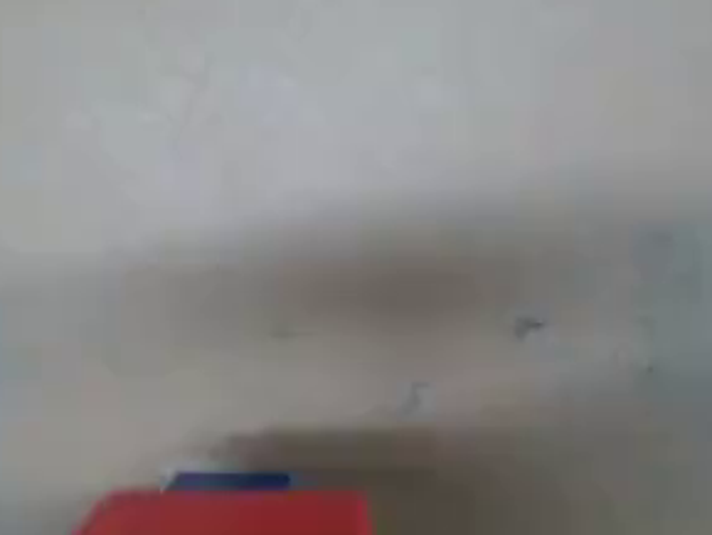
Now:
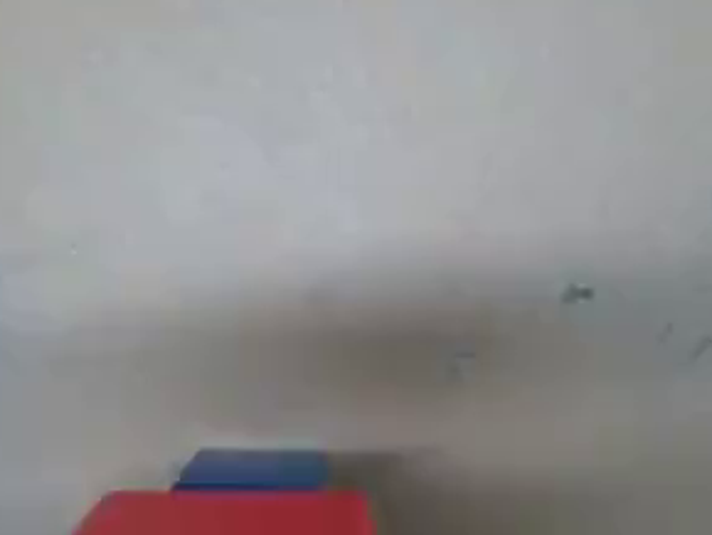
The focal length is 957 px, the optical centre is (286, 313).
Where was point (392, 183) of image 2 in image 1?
[352, 223]
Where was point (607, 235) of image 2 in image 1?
[555, 271]
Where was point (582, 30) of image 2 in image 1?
[532, 76]
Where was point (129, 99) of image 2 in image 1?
[101, 145]
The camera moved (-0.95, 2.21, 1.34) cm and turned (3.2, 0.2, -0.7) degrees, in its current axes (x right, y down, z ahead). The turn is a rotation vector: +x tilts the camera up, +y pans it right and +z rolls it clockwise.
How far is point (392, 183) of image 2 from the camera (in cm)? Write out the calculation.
In image 1: (352, 223)
Lens distortion: small
Without the rotation = (352, 223) rotated by (-3.2, -0.2, 0.7) degrees = (349, 277)
Disparity in y = 277 − 183 = 94 px
Pixels from centre = 277 − 313 = -36 px
Depth = (focal length × move down − pixels from centre × move ahead) / disparity = (957 × 2.21 − (-36) × 1.34) / 94 = (2114.97 − (-48.24)) / 94 = 2163.21 / 94 = 23.0 cm
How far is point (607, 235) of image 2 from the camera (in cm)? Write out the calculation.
In image 1: (555, 271)
Lens distortion: small
Without the rotation = (555, 271) rotated by (-3.2, -0.2, 0.7) degrees = (551, 328)
Disparity in y = 328 − 235 = 93 px
Pixels from centre = 328 − 313 = 15 px
Depth = (focal length × move down − pixels from centre × move ahead) / disparity = (957 × 2.21 − 15 × 1.34) / 93 = (2114.97 − 20.1) / 93 = 2094.87 / 93 = 22.5 cm
